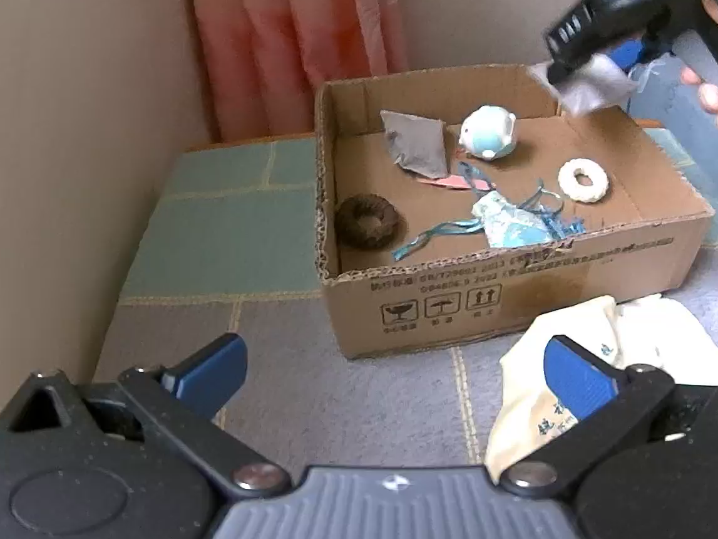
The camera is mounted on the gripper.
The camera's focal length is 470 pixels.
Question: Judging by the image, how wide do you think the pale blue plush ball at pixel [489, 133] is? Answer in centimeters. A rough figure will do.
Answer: 5 cm

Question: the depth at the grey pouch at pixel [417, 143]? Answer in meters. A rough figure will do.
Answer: 0.40 m

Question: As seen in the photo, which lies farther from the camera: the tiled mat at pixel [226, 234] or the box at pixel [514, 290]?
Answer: The tiled mat

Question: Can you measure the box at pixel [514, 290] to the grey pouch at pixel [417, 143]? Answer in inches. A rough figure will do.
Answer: 7 in

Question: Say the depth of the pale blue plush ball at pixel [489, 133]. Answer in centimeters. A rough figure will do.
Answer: 38 cm

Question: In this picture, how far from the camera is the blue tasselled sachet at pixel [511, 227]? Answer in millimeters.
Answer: 314 mm

